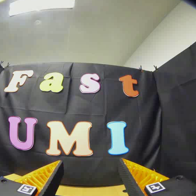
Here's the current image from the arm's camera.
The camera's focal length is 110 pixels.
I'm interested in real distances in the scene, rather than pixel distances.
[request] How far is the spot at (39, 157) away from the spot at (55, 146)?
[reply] About 0.189 m.
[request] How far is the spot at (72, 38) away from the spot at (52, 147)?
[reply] About 2.082 m.
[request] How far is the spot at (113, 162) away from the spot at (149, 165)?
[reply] About 0.375 m.
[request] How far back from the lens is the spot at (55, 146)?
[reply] About 0.698 m.
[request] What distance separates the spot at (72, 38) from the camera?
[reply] About 1.821 m.
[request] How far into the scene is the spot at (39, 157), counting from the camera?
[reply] About 0.660 m.
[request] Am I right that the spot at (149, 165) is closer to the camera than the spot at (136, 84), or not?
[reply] Yes.
